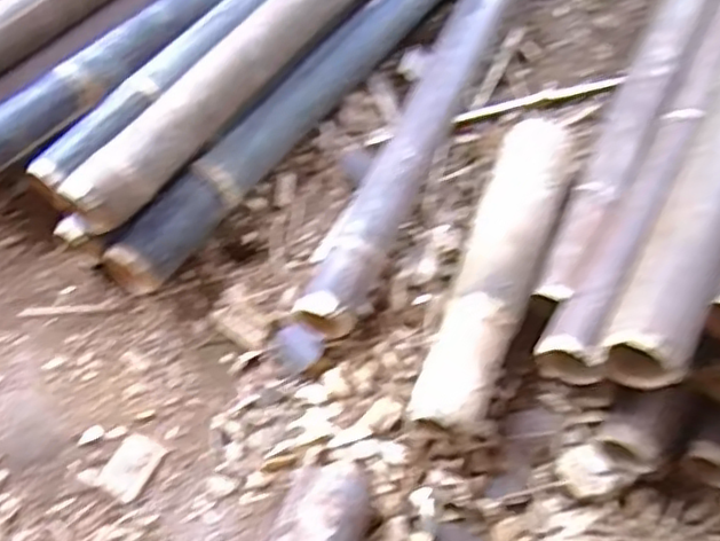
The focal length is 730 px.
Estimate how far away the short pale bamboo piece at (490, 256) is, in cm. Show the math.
Edge pixels: (549, 120), (441, 427)
Physical span: about 31.8 cm
Span in the image = sqrt((549 - 441)^2 + (427 - 120)^2) = 325 px
Distance from the camera = focal length * physical span / span in the image = 730 * 31.8 / 325 = 71.4 cm
